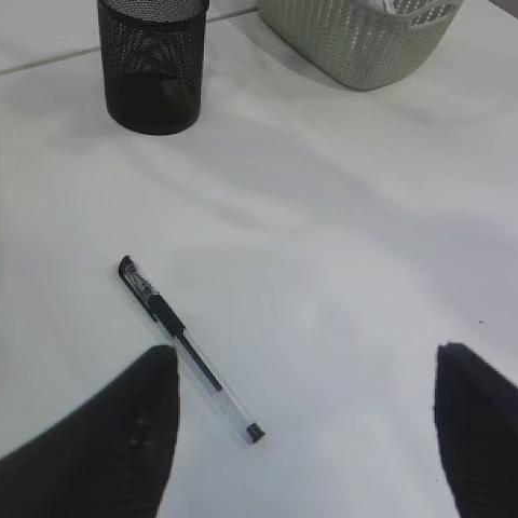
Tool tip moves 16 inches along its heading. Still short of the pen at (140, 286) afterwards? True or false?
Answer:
false
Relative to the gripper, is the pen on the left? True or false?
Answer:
true
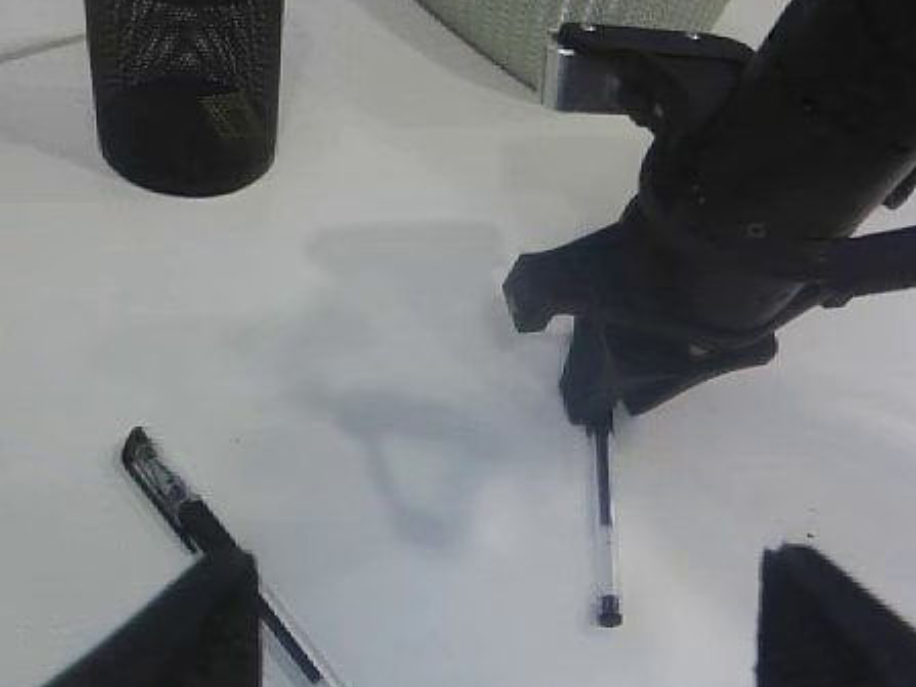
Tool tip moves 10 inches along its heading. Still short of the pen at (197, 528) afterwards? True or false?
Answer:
false
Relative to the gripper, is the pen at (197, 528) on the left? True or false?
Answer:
true
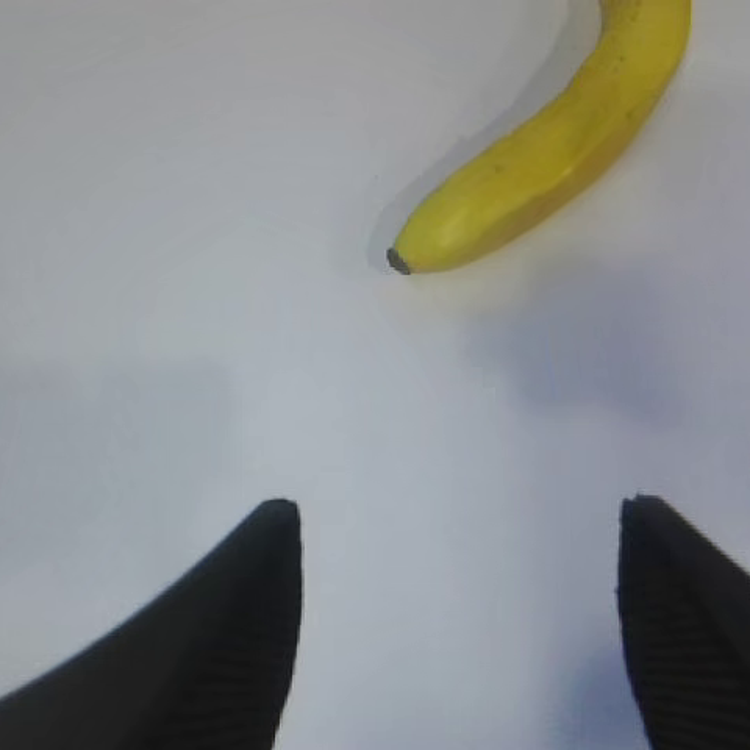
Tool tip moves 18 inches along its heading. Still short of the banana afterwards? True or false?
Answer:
false
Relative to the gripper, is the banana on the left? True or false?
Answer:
false
